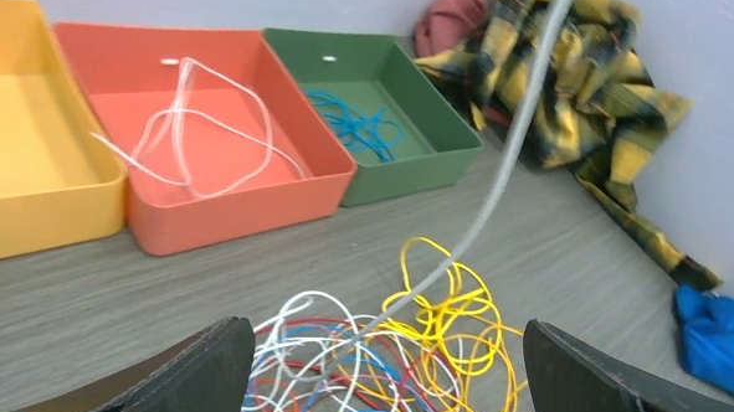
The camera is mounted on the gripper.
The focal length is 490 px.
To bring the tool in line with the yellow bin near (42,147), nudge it left.
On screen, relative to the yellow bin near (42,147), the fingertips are lower.
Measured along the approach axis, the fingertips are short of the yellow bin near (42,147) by 9.6in.
